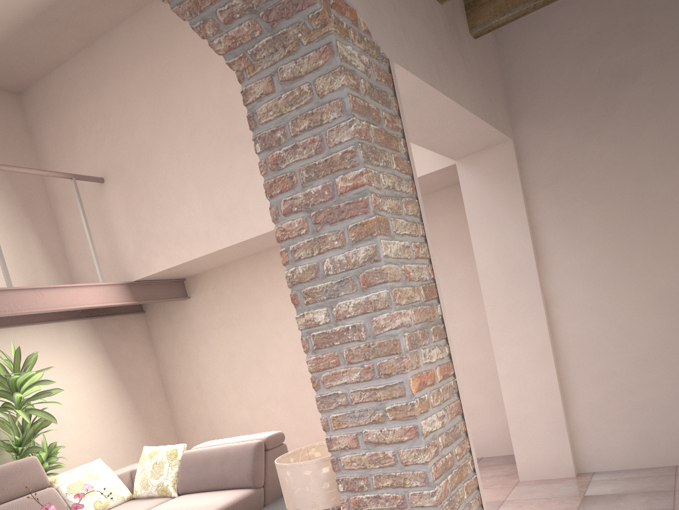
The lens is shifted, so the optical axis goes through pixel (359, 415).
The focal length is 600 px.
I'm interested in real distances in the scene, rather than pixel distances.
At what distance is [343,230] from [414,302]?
0.36 m

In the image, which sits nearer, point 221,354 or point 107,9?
point 107,9

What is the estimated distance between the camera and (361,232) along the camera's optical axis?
1.98m

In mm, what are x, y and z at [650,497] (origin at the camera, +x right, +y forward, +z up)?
(1655, 3427, -466)

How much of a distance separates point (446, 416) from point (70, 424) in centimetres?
465

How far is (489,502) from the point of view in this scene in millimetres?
3994

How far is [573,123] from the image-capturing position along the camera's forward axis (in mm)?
3683

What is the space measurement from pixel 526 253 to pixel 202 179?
9.29ft

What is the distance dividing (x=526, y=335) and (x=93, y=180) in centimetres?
416

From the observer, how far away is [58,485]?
453cm

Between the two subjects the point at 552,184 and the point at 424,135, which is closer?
the point at 424,135

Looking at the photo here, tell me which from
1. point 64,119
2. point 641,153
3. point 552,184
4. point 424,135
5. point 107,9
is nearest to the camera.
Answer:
point 424,135

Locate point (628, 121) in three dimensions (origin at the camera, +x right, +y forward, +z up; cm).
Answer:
(159, 354, 174)

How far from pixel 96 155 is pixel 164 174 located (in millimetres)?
851

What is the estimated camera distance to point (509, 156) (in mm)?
3823

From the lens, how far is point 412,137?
10.7 ft

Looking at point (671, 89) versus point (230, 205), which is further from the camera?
point (230, 205)

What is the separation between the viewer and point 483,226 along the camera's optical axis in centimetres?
400

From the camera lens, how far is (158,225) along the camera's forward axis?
540cm

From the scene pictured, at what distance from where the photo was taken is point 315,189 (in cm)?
203

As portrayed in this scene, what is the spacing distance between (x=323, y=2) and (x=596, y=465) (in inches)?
128

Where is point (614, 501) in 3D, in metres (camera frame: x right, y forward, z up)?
(1.48, 3.50, -0.50)

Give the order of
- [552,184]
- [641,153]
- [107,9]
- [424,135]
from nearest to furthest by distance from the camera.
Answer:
[424,135], [641,153], [552,184], [107,9]
